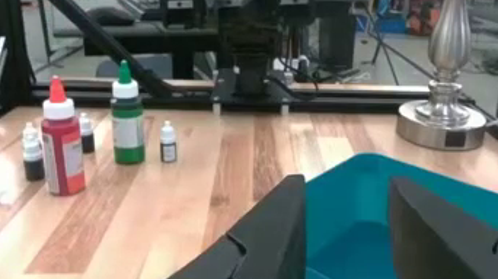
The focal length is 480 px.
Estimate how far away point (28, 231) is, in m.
0.417
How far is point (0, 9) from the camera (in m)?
0.672
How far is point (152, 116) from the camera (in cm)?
71.0
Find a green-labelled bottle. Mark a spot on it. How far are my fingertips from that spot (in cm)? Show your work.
Where the fingertips would meet: at (347, 192), depth ≈ 10.9 cm
Green-labelled bottle: at (127, 102), depth ≈ 53.4 cm
Ahead = object depth - fingertip depth = 53.4 - 10.9 = 42.5 cm
Right of the fingertips ≈ -20.7 cm
Down from the fingertips ≈ -2.9 cm
Distance = sqrt(ahead^2 + right^2 + down^2) = sqrt(42.5^2 + (-20.7)^2 + (-2.9)^2) = 47.4 cm
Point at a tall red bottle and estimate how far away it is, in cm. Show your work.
Position in the image: (61, 124)
Opposite edges: (55, 76), (66, 194)
Span in pixels = sqrt((66 - 55)^2 + (194 - 76)^2) = 119 px
True span ≈ 12.1 cm
Distance = focal length * true span / span in pixels = 480 * 12.1 / 119 = 48.8 cm
